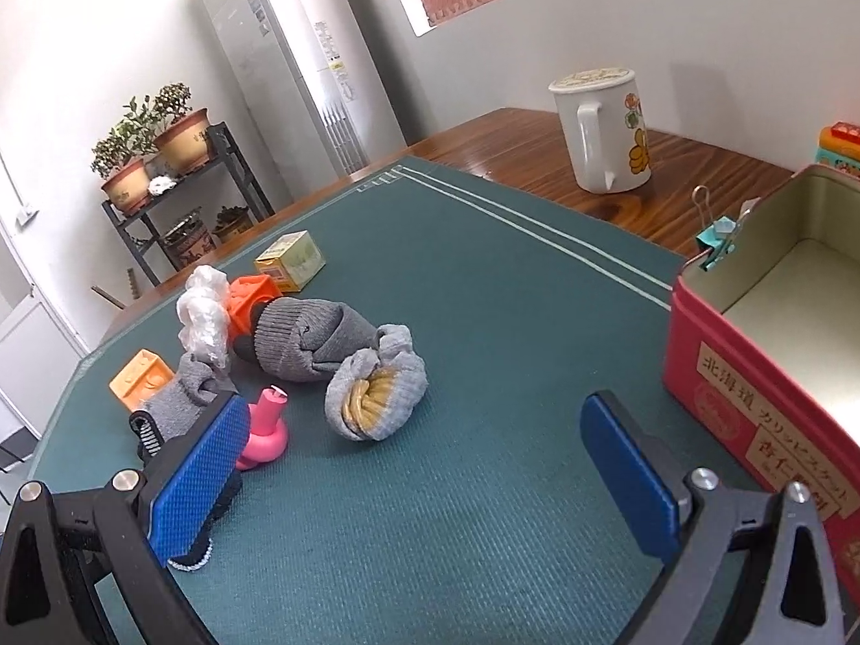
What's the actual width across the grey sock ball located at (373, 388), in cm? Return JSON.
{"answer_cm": 6.0}
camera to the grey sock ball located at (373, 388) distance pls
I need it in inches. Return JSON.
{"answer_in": 8.0}
